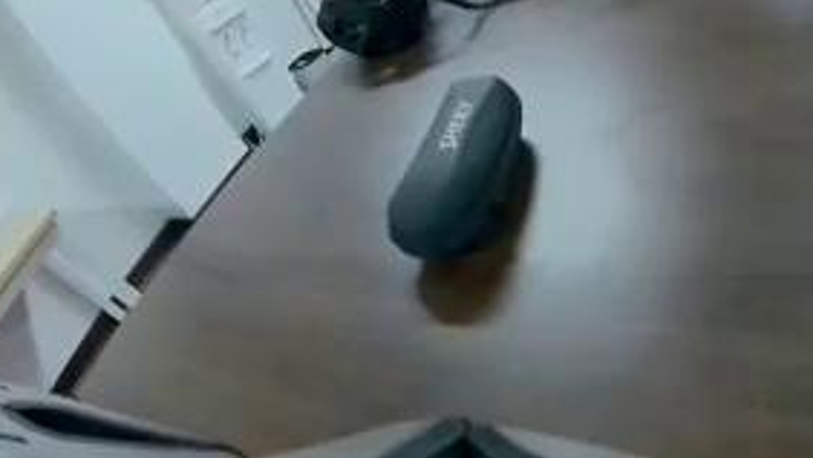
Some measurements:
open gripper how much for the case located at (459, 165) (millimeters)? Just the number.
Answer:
62
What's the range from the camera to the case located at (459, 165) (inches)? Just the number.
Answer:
10.3
